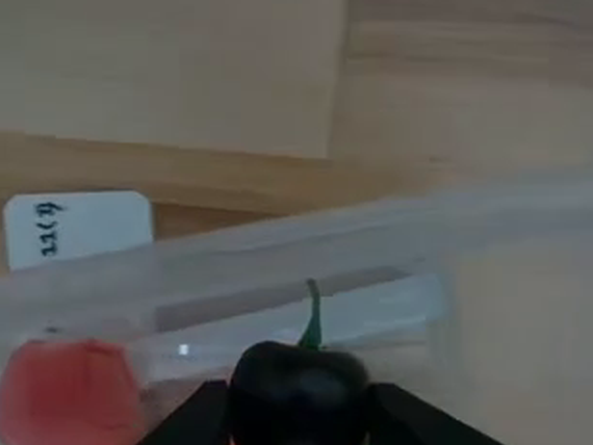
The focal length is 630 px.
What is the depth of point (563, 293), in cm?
15.3
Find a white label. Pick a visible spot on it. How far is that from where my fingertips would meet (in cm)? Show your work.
Where the fingertips would meet: pixel (302, 419), depth ≈ 11.0 cm
White label: pixel (62, 226), depth ≈ 14.9 cm
Forward = object depth - fingertip depth = 14.9 - 11.0 = 3.9 cm
Right of the fingertips ≈ -5.3 cm
Down from the fingertips ≈ -3.9 cm
Straight-line distance = sqrt(forward^2 + right^2 + down^2) = sqrt(3.9^2 + (-5.3)^2 + (-3.9)^2) = 7.6 cm
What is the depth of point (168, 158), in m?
0.14
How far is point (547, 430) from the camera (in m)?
0.17
